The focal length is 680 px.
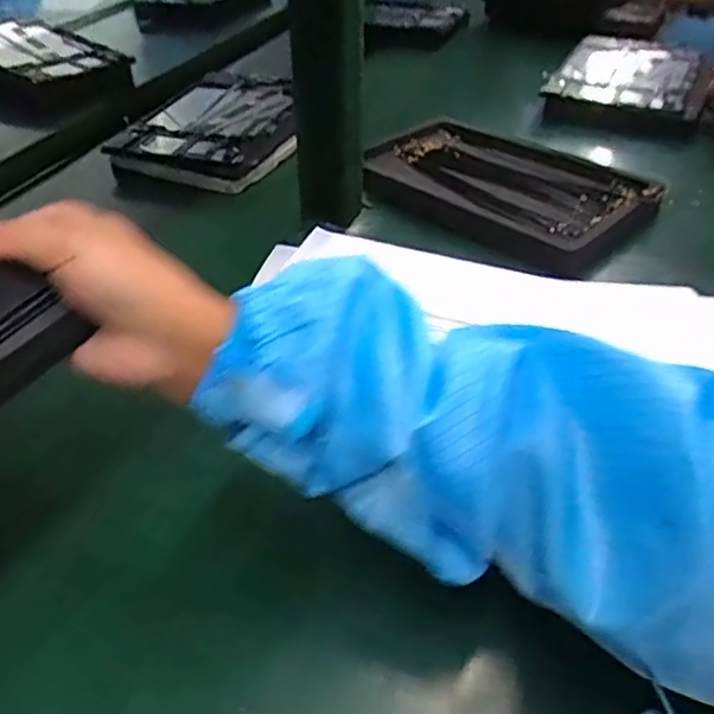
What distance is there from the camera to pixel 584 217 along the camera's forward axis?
1.826 feet

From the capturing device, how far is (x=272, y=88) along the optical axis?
2.552ft

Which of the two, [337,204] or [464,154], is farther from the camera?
[464,154]

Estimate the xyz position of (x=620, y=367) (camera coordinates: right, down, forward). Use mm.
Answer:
(104, 4, 268)

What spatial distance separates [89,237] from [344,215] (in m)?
0.33

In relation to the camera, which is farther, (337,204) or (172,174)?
(172,174)

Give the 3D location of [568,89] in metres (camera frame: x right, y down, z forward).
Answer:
(0.238, -0.300, 0.767)

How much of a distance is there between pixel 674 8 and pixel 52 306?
3.988 ft

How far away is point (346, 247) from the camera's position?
0.55 meters

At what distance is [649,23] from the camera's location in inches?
44.78

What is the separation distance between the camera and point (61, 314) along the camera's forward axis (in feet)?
0.89

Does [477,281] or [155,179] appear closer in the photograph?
[477,281]

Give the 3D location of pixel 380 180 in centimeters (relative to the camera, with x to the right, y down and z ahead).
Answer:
(2.0, -15.4, 59.6)

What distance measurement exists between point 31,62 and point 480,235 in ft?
2.09

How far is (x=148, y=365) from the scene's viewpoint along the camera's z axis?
28.3 cm

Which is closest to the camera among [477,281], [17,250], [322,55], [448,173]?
[17,250]

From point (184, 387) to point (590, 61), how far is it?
836 mm

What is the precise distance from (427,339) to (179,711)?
0.18 meters

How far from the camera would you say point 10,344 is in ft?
0.84

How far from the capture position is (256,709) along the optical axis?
0.28 m

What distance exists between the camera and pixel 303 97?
0.52m

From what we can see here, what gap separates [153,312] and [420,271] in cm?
30.6

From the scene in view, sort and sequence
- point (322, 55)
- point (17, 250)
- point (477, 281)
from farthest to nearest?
1. point (477, 281)
2. point (322, 55)
3. point (17, 250)
